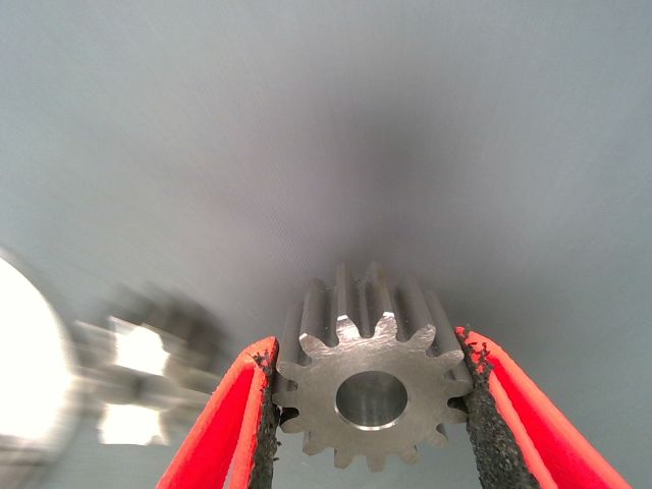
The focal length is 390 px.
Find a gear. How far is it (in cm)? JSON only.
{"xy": [370, 381], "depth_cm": 8.6}
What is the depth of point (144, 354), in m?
0.128
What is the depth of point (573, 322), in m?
0.176
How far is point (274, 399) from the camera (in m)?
0.079
